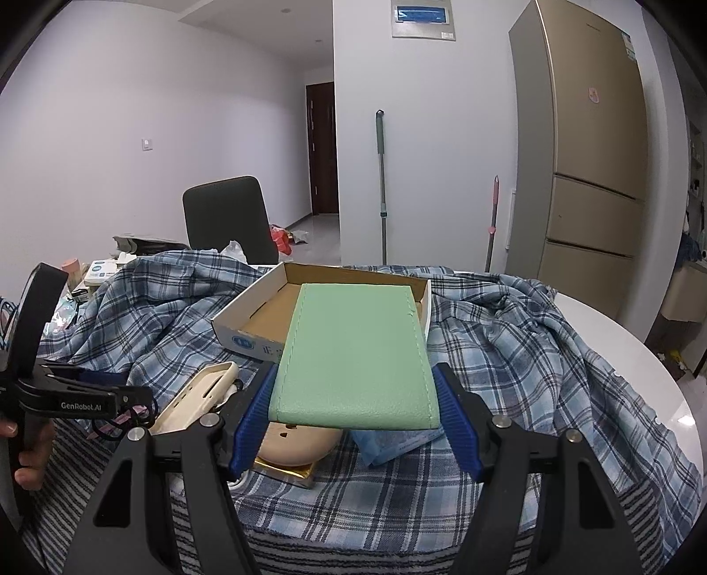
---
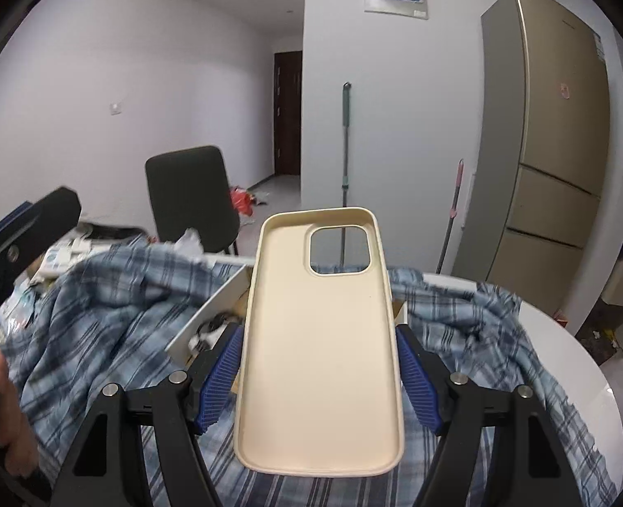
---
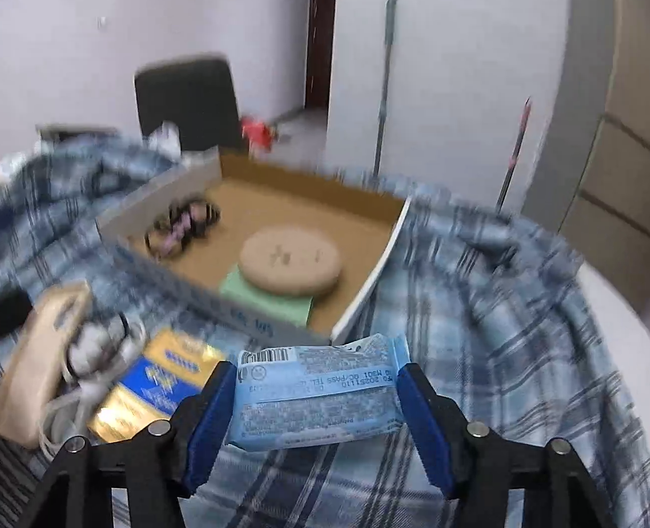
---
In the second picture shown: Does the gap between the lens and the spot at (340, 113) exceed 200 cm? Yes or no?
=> no
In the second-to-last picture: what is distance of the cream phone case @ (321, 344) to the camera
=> About 11.4 cm from the camera.
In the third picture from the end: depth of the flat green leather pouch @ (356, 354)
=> That's 12.5 cm.
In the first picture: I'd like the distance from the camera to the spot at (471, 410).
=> Close to 8.3 cm.
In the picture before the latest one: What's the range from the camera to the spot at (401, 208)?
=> I'd say 130.2 cm.
